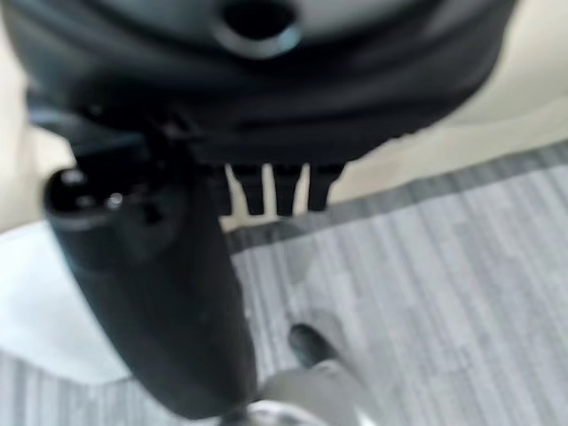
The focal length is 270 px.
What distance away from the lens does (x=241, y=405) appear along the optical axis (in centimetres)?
10.9

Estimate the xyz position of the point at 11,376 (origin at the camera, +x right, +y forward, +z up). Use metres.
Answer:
(-0.698, 0.667, -0.395)

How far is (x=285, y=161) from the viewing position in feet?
0.24

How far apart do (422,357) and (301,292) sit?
0.28 metres

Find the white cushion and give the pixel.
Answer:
[35,302]

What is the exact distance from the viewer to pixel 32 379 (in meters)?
0.66

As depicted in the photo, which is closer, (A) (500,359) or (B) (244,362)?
(B) (244,362)

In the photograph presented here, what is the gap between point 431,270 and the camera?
0.59 metres

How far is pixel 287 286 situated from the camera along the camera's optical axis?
0.63m

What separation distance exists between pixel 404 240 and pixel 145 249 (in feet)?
2.10

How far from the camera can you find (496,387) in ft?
1.68

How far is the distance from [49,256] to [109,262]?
1.234ft

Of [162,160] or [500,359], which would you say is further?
[500,359]

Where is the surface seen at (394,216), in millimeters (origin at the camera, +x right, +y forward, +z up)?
(266, 640, 14)

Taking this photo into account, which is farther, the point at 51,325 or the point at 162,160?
the point at 51,325

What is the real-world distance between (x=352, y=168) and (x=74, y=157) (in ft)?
1.35

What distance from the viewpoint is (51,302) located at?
0.35 metres

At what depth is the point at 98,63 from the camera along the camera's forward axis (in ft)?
0.15
